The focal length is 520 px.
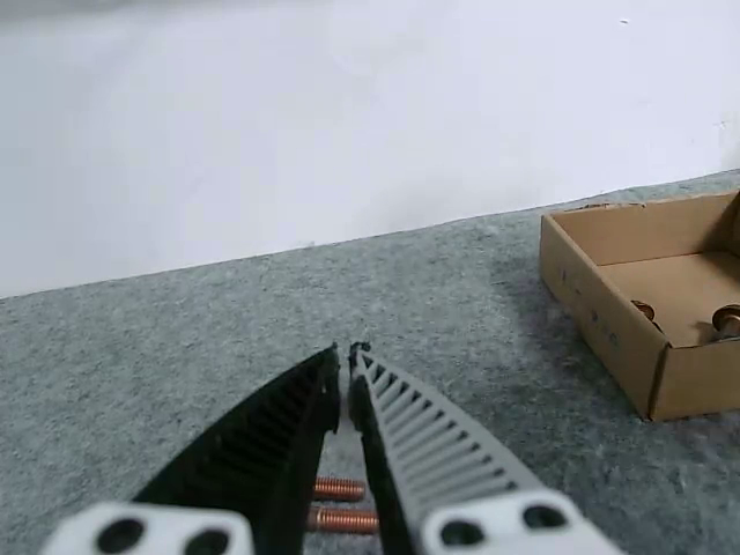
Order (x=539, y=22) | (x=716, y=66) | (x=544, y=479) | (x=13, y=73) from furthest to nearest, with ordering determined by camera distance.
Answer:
(x=716, y=66), (x=539, y=22), (x=13, y=73), (x=544, y=479)

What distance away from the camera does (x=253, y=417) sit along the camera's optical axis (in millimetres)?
102

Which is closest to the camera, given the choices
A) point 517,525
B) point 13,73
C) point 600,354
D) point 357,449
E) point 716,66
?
point 517,525

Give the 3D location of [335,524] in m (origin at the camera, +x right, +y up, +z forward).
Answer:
(-0.015, -0.108, 0.229)

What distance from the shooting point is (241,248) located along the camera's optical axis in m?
0.484

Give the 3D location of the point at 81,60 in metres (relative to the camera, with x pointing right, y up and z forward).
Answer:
(-0.219, 0.164, 0.397)

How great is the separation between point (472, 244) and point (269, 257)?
0.606 ft

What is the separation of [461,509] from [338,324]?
30.2 cm

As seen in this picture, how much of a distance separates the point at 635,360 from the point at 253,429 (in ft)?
0.773

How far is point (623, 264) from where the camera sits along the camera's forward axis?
1.319ft

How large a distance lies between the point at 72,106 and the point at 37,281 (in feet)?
0.538

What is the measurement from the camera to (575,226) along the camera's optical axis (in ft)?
1.255

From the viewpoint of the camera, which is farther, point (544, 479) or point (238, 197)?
point (238, 197)

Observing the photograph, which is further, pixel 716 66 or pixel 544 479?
pixel 716 66

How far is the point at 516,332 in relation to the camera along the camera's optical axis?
34.6 cm

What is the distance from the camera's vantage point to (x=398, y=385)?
11.5 cm

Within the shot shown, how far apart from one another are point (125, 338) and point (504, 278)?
0.956 feet

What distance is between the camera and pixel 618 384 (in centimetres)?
29.5

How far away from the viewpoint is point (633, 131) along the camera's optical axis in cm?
49.1

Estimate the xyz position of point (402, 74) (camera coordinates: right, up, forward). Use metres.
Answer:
(0.027, 0.169, 0.437)

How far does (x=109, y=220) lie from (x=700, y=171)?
0.563 m

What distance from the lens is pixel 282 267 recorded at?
46.2cm

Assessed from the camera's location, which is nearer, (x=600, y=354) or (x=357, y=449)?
(x=357, y=449)
